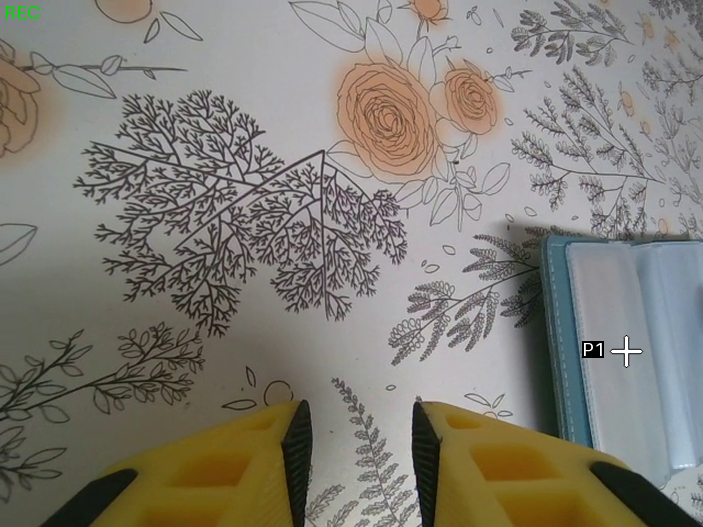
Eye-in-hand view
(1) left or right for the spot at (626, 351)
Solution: right
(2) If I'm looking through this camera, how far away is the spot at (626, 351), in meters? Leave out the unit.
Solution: 0.166
